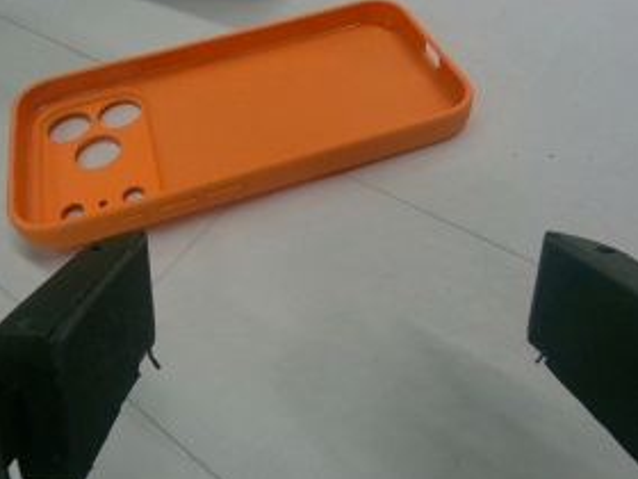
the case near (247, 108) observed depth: 18.0 cm.
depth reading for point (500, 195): 15.5 cm.
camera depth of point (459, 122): 16.4 cm.
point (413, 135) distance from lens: 16.1 cm.
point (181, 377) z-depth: 12.8 cm.
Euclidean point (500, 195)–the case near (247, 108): 9.2 cm.
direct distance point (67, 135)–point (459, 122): 14.2 cm.
